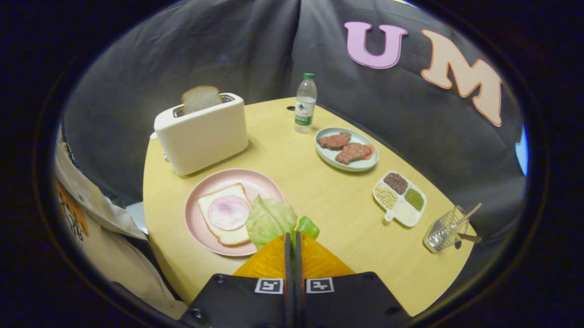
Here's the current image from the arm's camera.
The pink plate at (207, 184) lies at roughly 31.5 cm from the camera.
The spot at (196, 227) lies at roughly 24.2 cm from the camera.
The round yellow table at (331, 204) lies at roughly 33.5 cm from the camera.
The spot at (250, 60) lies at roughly 71.0 cm from the camera.
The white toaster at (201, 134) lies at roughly 31.3 cm from the camera.
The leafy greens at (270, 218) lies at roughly 14.6 cm from the camera.
